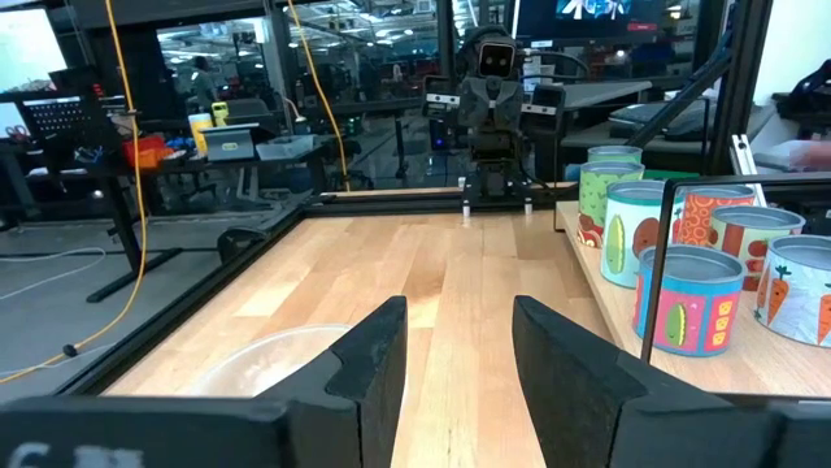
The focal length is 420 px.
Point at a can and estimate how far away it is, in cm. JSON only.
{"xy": [795, 285], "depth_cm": 28.6}
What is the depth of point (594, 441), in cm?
6.6
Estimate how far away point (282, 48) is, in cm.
332.3
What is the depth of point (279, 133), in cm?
211.6
